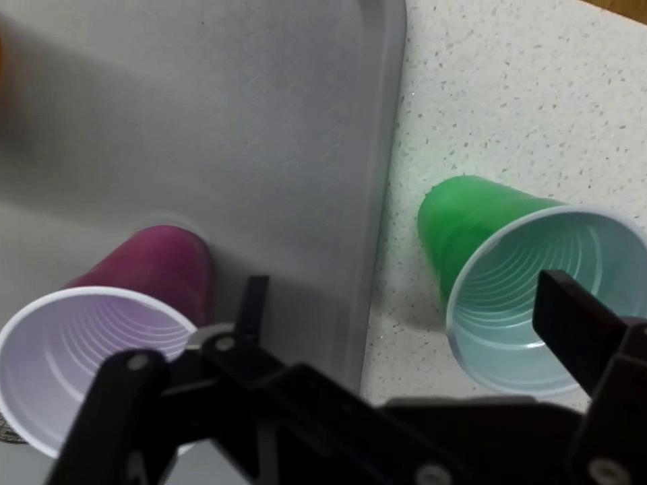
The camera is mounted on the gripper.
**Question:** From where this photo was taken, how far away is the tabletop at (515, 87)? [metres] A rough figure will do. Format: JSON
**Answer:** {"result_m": 0.29}

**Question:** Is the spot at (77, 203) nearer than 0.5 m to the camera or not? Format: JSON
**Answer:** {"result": true}

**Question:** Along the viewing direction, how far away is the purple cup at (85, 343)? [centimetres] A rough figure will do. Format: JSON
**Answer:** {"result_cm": 25}

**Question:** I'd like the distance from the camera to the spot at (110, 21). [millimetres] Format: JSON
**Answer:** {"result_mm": 259}

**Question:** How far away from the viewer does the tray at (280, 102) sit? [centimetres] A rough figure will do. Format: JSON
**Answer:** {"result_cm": 28}

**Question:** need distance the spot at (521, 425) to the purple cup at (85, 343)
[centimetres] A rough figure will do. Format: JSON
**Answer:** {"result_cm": 23}

